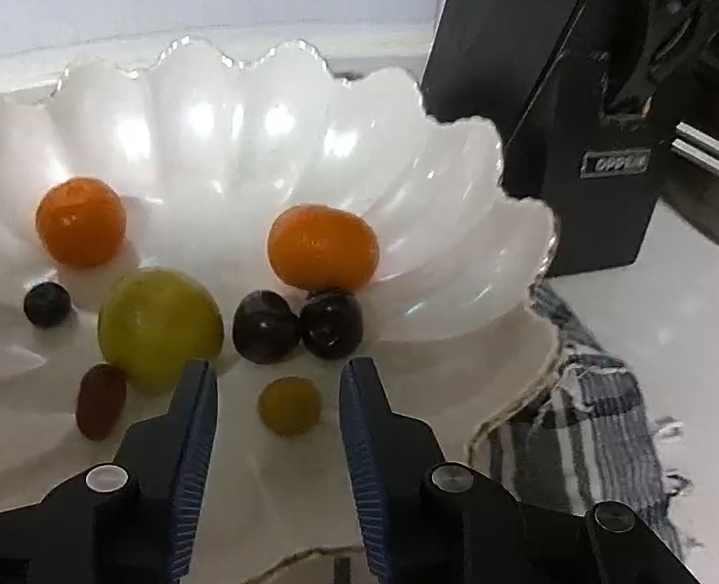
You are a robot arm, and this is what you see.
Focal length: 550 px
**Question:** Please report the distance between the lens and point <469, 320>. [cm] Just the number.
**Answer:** 20.9

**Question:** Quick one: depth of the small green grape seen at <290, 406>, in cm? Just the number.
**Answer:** 19.3

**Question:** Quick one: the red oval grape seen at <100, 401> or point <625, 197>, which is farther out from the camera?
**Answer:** point <625, 197>

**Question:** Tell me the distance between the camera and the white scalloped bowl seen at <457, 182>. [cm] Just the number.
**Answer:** 24.5

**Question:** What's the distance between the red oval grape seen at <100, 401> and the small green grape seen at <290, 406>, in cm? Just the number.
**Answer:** 6.8

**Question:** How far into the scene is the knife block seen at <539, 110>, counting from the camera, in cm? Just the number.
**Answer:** 22.0

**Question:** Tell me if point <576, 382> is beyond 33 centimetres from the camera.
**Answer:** no

